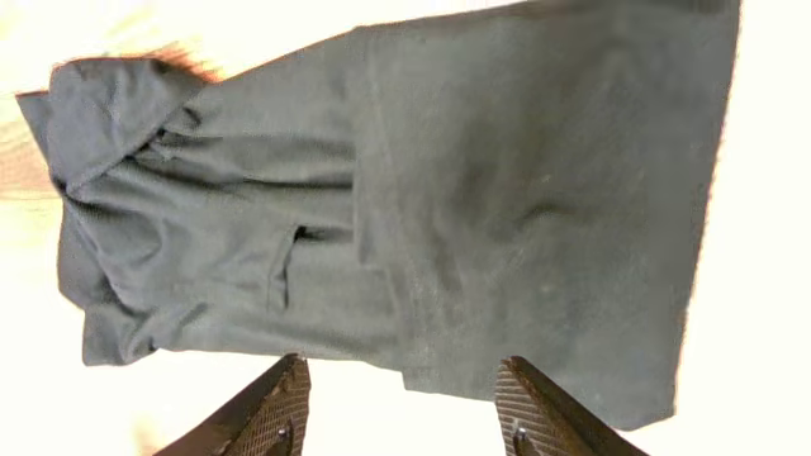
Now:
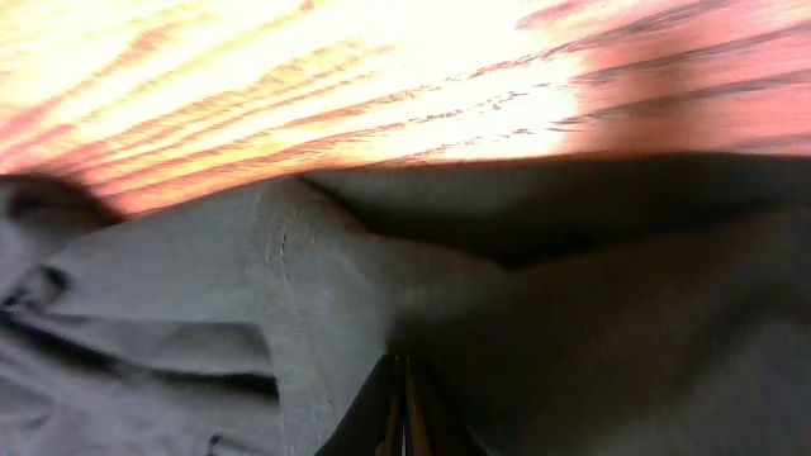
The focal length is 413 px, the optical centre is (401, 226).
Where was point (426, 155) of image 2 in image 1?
[442, 9]
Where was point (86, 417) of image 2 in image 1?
[193, 240]
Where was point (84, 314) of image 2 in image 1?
[209, 142]
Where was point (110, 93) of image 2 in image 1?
out of view
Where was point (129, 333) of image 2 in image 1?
[239, 157]
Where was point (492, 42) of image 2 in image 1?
out of view
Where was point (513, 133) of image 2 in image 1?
out of view
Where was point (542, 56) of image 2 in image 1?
out of view
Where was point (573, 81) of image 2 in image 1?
out of view
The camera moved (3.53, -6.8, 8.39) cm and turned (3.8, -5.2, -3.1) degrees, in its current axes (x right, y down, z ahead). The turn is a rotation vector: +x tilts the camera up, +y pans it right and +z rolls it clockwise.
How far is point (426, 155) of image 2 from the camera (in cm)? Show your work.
In image 1: (442, 9)
Lens distortion: small
Without the rotation = (442, 9) rotated by (-3.8, 5.2, 3.1) degrees = (489, 44)
Disparity in y = 44 − 155 = -111 px
Pixels from centre = 44 − 226 = -182 px
Depth = (focal length × move down − pixels from centre × move ahead) / disparity = (413 × (-6.8) − (-182) × 8.39) / (-111) = (-2808.4 − (-1526.98)) / (-111) = -1281.42 / (-111) = 11.5 cm
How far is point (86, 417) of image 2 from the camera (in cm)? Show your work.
In image 1: (193, 240)
Lens distortion: small
Without the rotation = (193, 240) rotated by (-3.8, 5.2, 3.1) degrees = (236, 257)
Disparity in y = 257 − 417 = -160 px
Pixels from centre = 257 − 226 = 31 px
Depth = (focal length × move down − pixels from centre × move ahead) / disparity = (413 × (-6.8) − 31 × 8.39) / (-160) = (-2808.4 − 260.09) / (-160) = -3068.49 / (-160) = 19.2 cm
